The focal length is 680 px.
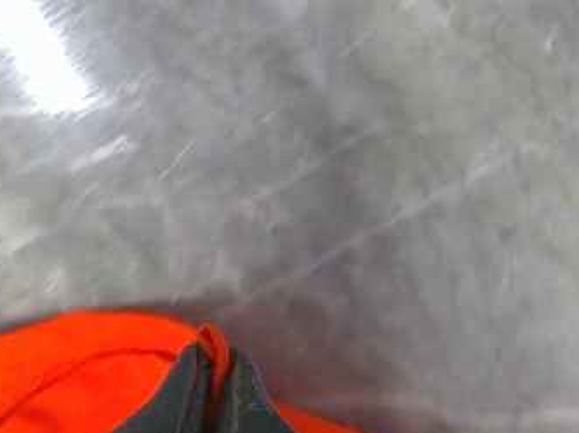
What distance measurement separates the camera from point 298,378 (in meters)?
0.186

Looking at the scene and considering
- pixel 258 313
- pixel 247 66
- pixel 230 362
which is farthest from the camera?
pixel 258 313

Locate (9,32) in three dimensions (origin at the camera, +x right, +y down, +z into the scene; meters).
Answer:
(-0.061, -0.040, 0.149)

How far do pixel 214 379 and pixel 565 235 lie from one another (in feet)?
0.328

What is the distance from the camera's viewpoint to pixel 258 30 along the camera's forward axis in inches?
5.96

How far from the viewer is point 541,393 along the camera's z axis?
19.2 cm

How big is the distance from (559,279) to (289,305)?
0.070 m

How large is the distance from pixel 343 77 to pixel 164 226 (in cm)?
5.5

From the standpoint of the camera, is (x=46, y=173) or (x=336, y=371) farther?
(x=336, y=371)

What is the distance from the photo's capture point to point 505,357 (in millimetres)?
187

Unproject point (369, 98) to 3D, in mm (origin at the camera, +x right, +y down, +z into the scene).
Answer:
(18, -26, 158)

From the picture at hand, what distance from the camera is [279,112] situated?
0.158 meters

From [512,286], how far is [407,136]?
0.050 metres

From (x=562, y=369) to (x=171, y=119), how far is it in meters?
0.125

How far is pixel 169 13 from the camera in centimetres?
14.9

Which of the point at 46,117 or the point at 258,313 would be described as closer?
the point at 46,117

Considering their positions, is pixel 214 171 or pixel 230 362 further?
pixel 214 171

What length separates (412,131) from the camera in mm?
162

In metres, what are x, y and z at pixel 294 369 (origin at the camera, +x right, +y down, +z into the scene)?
(0.001, 0.042, 0.185)

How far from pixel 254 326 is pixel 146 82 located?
6.8 cm

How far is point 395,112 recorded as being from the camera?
0.160 meters

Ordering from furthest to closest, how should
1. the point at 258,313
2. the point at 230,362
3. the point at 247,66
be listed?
1. the point at 258,313
2. the point at 247,66
3. the point at 230,362

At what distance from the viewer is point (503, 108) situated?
0.161m
